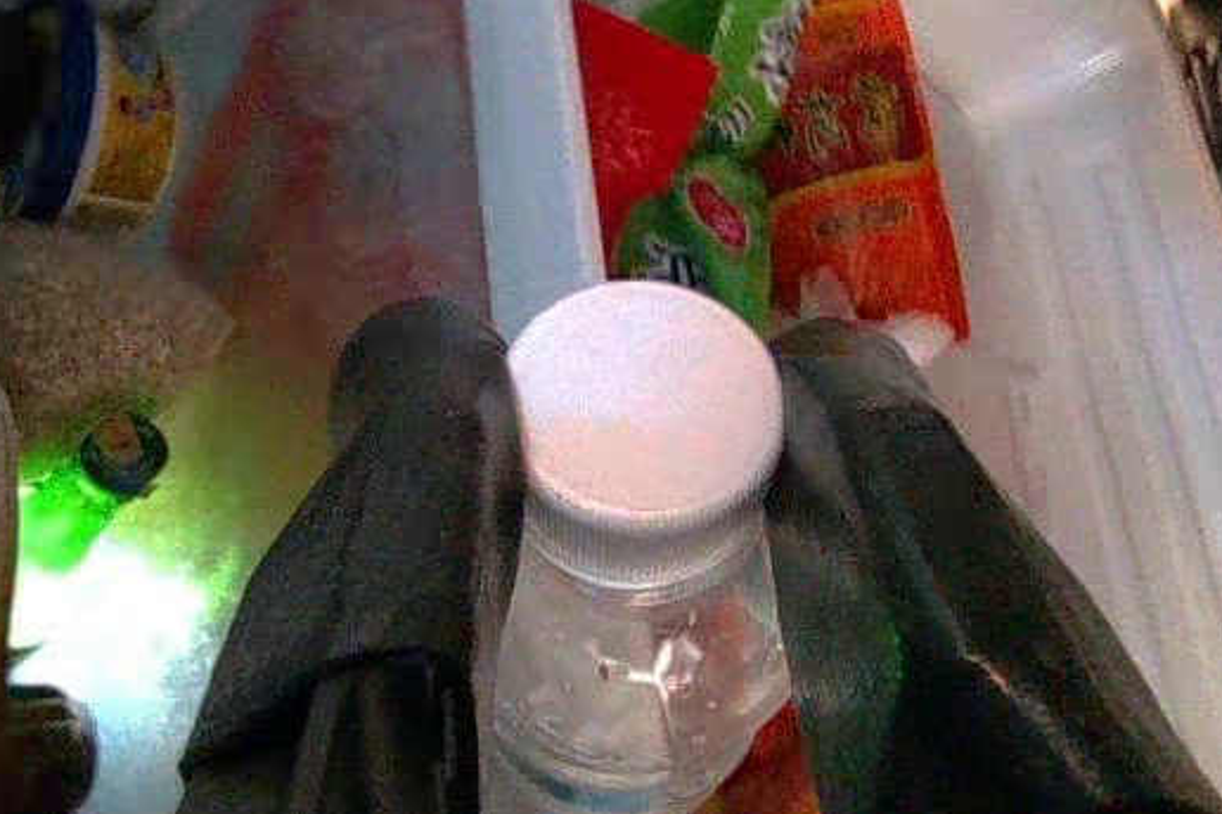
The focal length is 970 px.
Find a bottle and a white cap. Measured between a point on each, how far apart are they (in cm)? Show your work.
Bottle: at (640, 663), depth: about 11.4 cm
White cap: at (645, 384), depth: about 9.1 cm
Offset in the image plane: about 3.5 cm
Depth offset = 11.4 - 9.1 = 2.3 cm
Distance = sqrt(offset in the image plane^2 + depth offset^2) = sqrt(3.5^2 + 2.3^2) = 4.2 cm
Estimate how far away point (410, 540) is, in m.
0.064
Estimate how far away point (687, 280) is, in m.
0.350
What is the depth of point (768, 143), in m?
0.423
